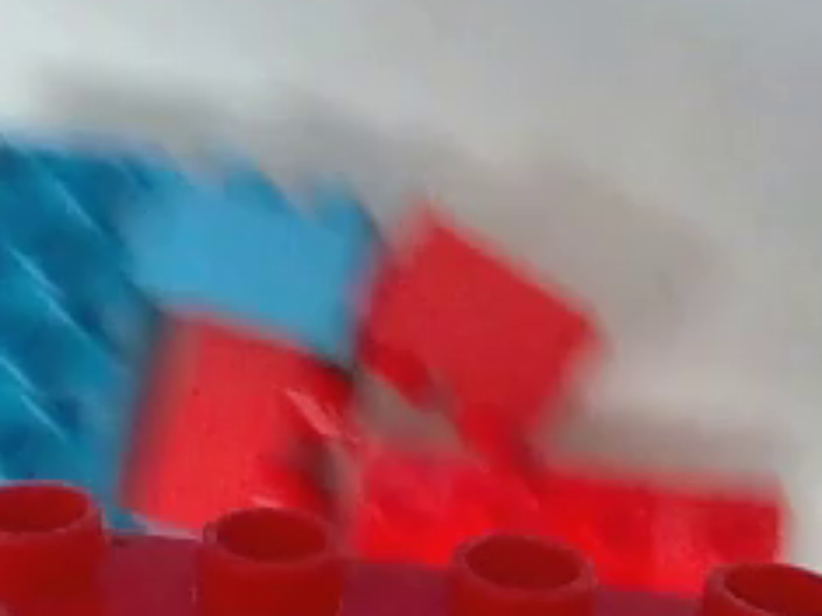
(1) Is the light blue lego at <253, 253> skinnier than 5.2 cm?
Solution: yes
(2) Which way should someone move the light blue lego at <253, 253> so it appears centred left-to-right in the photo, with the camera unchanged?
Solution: right
